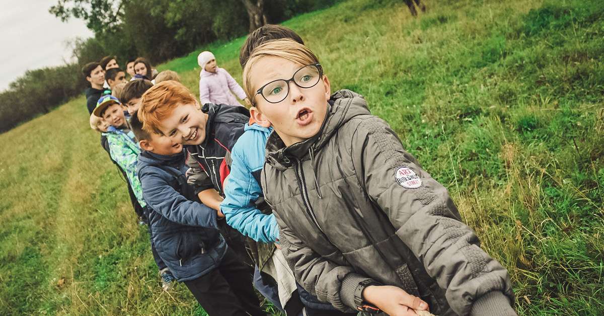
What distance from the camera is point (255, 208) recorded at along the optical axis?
6.82 feet

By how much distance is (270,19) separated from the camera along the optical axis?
31266 millimetres

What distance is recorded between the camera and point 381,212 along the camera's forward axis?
128cm

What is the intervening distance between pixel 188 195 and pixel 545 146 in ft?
10.5

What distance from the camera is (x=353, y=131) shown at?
4.22 ft

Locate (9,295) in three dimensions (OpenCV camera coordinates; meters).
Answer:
(-4.55, 2.14, 5.39)

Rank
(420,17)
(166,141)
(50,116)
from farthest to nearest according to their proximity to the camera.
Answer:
(50,116)
(420,17)
(166,141)

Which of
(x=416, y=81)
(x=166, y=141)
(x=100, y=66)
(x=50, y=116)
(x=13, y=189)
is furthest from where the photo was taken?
(x=50, y=116)

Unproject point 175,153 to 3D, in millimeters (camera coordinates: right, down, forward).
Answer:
(-1052, -40, 2887)

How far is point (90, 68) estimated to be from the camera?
6555mm

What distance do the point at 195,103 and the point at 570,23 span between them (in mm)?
5602

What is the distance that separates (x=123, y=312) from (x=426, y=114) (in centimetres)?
431

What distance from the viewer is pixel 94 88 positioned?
6574 millimetres

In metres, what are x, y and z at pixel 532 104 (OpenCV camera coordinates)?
(2.48, -0.57, 3.72)

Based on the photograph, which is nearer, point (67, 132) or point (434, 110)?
point (434, 110)

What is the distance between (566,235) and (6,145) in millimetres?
30716

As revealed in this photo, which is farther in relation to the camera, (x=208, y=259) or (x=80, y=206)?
(x=80, y=206)

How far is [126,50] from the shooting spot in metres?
40.8

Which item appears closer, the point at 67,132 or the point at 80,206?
the point at 80,206

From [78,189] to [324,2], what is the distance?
26.5m

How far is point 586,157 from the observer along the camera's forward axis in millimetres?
2775

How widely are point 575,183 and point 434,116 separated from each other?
198 centimetres

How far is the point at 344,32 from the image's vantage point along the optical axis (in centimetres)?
1118
